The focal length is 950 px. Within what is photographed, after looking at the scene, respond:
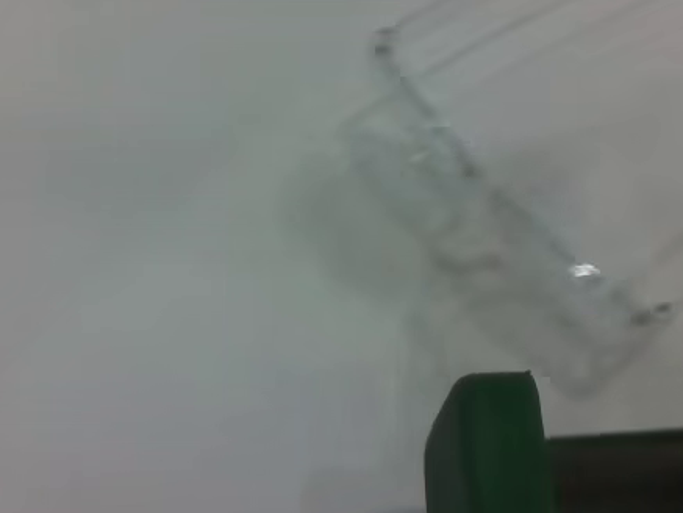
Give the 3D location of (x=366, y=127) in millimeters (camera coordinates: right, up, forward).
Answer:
(10, 51, 377)

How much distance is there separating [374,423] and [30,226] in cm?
16.8

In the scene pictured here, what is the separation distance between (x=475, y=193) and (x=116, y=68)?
172mm

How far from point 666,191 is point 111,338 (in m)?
0.206

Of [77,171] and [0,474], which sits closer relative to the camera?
[0,474]

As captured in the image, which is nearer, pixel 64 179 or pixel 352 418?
pixel 352 418

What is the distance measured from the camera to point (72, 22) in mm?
434

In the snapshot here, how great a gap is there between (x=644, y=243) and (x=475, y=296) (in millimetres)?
59

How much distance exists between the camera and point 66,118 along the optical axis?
40.8 cm

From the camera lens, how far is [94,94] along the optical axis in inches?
16.20

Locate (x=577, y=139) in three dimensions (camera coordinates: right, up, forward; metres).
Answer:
(0.086, 0.043, 0.356)

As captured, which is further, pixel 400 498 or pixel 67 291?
pixel 67 291

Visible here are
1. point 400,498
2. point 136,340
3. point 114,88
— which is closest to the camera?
point 400,498

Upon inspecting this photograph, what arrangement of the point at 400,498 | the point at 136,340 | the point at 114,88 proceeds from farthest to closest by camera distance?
the point at 114,88, the point at 136,340, the point at 400,498

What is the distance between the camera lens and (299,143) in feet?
1.245

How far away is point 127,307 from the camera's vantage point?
1.179 feet

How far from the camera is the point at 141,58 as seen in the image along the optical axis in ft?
1.366

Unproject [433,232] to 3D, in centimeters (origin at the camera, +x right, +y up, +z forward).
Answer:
(3.4, 0.9, 35.0)

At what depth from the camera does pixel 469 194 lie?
1.161 feet

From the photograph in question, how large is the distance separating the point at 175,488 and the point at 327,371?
0.065m

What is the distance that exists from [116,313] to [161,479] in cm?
6.9

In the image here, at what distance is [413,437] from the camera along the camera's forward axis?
316 mm

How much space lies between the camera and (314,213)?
363mm
